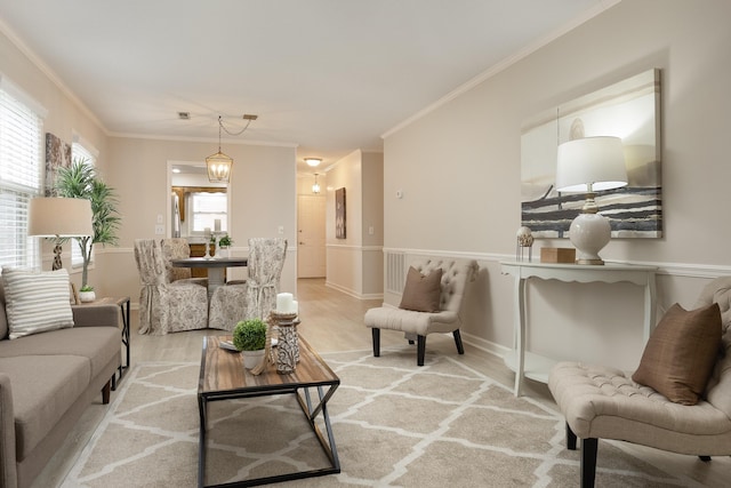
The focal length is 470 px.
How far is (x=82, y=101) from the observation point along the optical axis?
17.0 feet

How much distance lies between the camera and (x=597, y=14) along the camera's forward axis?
3127 mm

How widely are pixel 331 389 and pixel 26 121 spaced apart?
3503 mm

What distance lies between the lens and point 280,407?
9.36 feet

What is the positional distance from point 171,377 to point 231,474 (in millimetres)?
1690

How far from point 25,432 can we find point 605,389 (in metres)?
2.20

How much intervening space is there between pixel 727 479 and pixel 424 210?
3.97 m

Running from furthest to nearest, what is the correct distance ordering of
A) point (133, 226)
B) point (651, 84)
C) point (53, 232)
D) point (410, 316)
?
1. point (133, 226)
2. point (410, 316)
3. point (53, 232)
4. point (651, 84)

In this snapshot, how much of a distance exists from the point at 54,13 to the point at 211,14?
1041 mm

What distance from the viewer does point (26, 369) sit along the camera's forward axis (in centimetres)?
203

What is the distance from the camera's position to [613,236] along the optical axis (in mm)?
2953

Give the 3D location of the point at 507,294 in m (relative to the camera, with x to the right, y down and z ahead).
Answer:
(1.24, 0.44, 4.09)

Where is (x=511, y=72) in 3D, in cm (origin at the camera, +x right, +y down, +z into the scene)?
(125, -147, 404)

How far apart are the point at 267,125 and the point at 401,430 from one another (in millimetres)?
4739

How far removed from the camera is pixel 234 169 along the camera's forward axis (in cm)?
726

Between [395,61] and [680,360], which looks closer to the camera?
[680,360]

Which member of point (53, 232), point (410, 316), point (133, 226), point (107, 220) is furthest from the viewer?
point (133, 226)

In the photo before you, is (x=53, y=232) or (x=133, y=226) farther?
(x=133, y=226)

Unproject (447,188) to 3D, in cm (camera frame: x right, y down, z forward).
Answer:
(88, -60, 509)

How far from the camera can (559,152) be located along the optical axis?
2852 millimetres

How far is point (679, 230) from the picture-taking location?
2604 mm

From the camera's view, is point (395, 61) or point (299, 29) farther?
point (395, 61)

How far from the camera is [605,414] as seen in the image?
180cm
